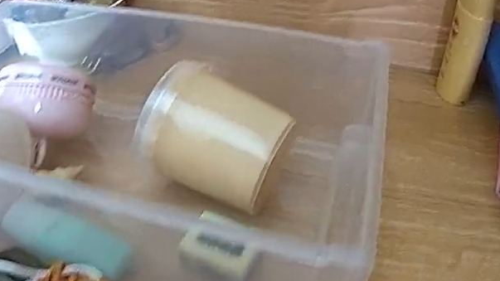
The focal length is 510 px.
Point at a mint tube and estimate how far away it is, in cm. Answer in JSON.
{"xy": [65, 237], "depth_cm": 20.3}
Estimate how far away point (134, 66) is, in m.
0.33
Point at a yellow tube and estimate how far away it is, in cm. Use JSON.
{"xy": [467, 33], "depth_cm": 32.8}
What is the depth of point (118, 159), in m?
0.31
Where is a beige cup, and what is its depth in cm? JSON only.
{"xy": [223, 140], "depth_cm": 24.1}
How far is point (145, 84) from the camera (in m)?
0.34
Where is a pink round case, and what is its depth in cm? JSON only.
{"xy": [46, 100], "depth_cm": 26.9}
